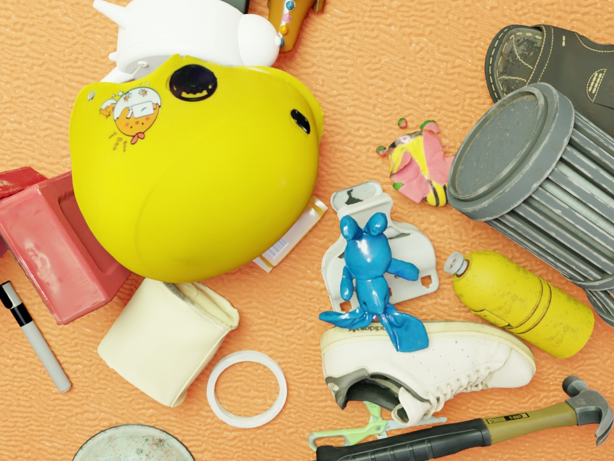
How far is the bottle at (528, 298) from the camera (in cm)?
65.1
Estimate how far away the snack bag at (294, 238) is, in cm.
64.9
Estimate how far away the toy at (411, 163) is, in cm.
63.2
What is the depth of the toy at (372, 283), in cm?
58.7
